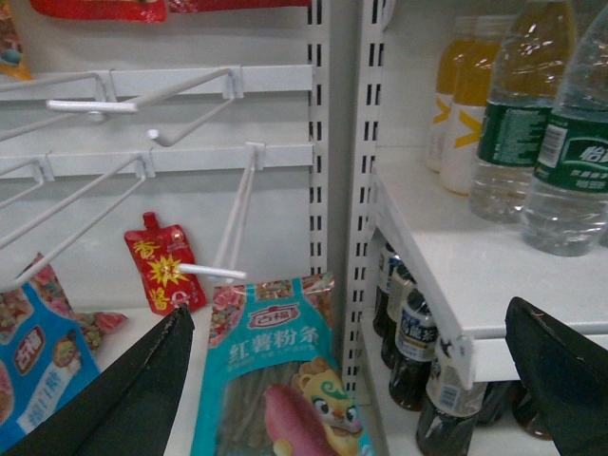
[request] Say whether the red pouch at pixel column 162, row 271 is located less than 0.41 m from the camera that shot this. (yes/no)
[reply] no
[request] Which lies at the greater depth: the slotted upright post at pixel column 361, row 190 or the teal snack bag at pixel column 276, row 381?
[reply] slotted upright post
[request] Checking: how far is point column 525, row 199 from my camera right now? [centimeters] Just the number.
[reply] 34.8
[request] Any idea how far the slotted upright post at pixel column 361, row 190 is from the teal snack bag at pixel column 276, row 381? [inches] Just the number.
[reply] 11.8
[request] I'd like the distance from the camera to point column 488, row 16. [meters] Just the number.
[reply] 0.372
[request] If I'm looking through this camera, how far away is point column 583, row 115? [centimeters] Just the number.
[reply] 28.1
